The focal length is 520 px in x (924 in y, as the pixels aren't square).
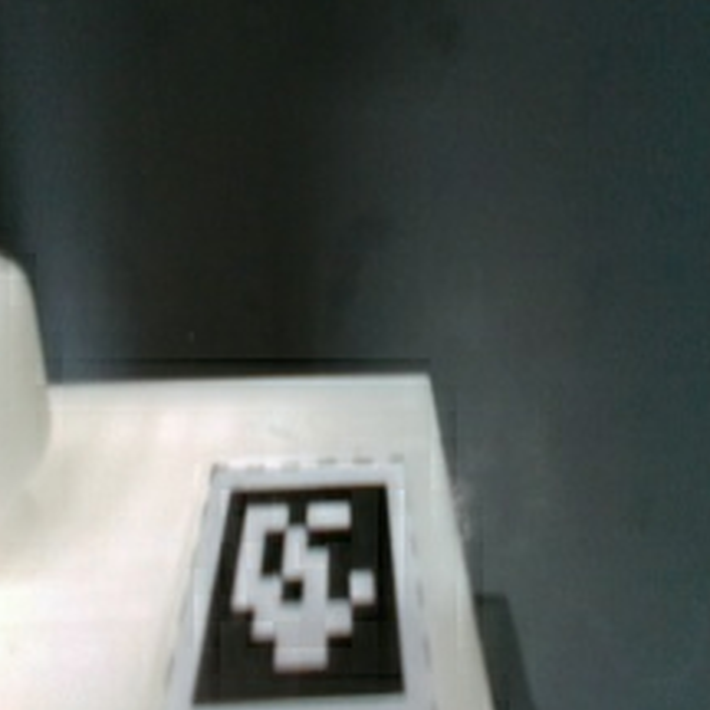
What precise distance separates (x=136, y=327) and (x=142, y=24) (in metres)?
0.043

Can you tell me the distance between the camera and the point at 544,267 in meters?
0.138

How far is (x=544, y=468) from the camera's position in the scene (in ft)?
0.504

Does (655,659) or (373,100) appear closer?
(373,100)

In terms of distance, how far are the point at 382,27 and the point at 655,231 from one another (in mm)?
78

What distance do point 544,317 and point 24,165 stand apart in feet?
0.439

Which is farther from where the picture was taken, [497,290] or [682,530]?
[682,530]

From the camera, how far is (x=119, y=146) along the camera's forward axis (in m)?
0.126

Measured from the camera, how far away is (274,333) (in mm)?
139

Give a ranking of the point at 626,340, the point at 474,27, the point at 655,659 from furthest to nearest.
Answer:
the point at 655,659 → the point at 626,340 → the point at 474,27

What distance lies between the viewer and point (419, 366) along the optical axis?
0.144 meters

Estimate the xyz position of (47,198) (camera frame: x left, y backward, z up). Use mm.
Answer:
(75, -128, 22)

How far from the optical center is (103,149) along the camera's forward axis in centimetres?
12.6

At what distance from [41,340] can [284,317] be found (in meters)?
0.063

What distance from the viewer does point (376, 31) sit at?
122mm

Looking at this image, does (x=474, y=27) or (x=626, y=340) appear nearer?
(x=474, y=27)

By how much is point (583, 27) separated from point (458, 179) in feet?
0.114

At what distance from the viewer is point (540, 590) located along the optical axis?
0.540 ft

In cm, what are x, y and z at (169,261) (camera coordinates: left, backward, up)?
(4.7, -13.3, 1.3)

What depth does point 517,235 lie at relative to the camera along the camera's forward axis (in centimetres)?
13.6

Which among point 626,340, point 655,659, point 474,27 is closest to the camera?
point 474,27

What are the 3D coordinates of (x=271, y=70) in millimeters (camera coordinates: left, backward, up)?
(20, -123, 38)

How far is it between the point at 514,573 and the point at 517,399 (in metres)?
0.035
